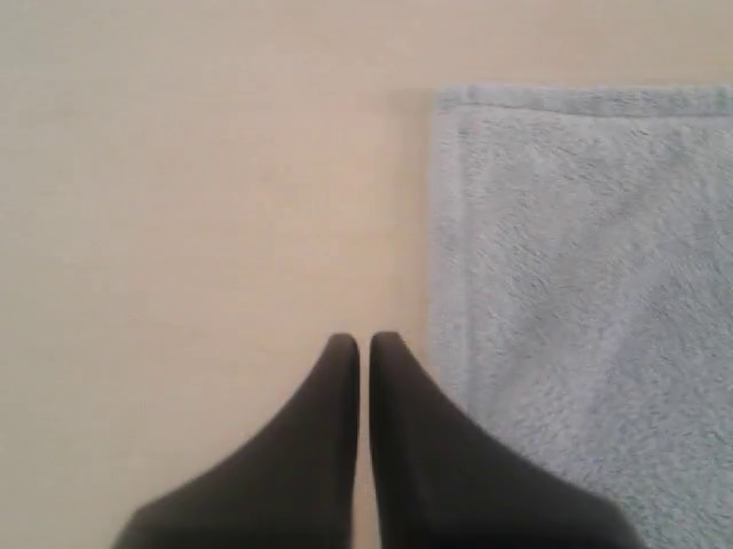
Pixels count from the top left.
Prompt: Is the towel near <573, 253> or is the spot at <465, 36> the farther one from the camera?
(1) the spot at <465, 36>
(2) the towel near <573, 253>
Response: 1

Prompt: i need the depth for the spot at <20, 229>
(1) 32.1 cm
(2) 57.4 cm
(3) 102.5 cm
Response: 1

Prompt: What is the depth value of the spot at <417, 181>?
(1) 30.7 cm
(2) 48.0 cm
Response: 1

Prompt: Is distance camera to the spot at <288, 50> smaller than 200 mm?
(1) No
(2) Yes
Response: 1

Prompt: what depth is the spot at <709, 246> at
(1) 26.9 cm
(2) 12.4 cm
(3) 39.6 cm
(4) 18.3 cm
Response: 1

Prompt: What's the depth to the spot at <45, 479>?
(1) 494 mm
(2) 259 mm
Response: 2

